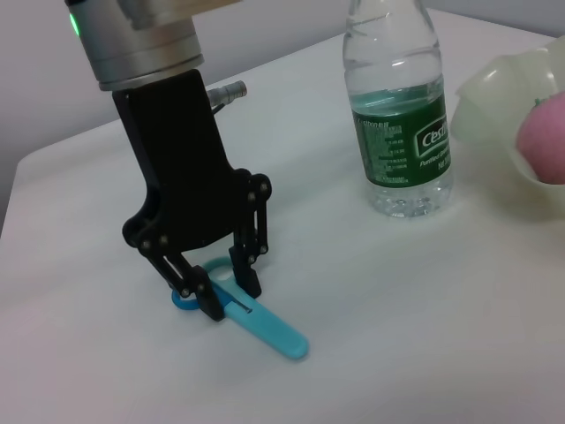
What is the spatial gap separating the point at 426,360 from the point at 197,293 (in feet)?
0.449

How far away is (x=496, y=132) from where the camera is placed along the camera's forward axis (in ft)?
1.265

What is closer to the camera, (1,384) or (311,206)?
(1,384)

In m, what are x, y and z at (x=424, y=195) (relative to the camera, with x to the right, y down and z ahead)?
(0.091, -0.012, 0.360)

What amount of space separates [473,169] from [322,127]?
0.176 m

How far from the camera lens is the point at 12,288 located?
17.17 inches

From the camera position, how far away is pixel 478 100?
15.43 inches

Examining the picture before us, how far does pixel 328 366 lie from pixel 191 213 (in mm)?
111

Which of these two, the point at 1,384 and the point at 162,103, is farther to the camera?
the point at 1,384

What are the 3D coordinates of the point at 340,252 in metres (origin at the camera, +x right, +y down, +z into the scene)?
(0.035, 0.027, 0.364)

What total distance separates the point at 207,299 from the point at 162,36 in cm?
15.4

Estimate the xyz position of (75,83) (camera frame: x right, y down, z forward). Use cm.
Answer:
(-27.6, -16.8, 70.0)

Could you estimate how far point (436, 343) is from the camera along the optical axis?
28.1cm

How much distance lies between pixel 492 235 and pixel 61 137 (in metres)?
0.590

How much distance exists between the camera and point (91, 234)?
478 millimetres

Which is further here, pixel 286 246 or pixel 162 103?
pixel 286 246

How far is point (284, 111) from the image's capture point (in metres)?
0.594

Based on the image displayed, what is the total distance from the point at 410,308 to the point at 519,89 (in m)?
0.209

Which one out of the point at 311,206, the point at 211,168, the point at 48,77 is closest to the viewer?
the point at 211,168

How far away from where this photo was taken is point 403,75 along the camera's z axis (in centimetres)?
31.6

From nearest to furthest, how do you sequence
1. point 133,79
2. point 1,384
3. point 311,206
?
1. point 133,79
2. point 1,384
3. point 311,206

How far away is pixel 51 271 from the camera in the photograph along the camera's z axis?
443 mm

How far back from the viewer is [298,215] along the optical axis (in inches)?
16.39
